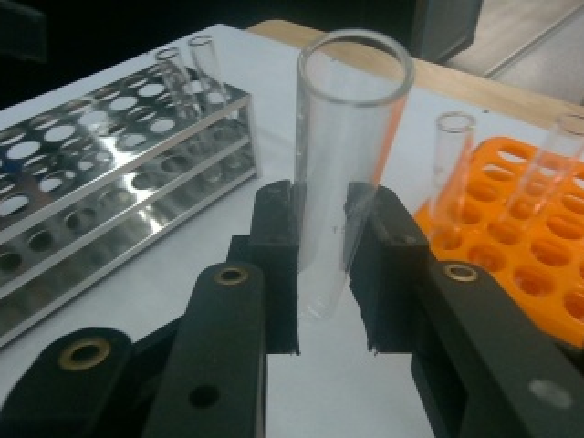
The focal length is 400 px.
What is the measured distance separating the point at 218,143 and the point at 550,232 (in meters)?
0.213

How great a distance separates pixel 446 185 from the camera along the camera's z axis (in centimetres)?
18.0

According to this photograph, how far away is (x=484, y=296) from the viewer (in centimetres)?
6.7

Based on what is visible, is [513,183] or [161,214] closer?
[513,183]

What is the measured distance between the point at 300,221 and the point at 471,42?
2177 mm

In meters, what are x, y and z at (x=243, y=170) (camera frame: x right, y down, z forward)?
(-0.038, -0.038, 0.312)

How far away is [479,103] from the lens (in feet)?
1.385

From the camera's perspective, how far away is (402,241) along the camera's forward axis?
79 millimetres

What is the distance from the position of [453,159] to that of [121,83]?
0.817ft

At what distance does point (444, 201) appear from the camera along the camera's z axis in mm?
188

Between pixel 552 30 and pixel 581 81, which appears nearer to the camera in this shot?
pixel 581 81

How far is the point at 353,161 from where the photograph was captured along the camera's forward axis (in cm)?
6.6

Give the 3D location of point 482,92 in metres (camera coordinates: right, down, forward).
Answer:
(0.211, -0.141, 0.437)

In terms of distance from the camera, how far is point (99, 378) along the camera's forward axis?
0.054 meters

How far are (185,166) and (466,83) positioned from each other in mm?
349

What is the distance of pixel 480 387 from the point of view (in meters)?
0.053

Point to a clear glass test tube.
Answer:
[342,165]

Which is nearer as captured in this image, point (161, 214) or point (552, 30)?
point (161, 214)
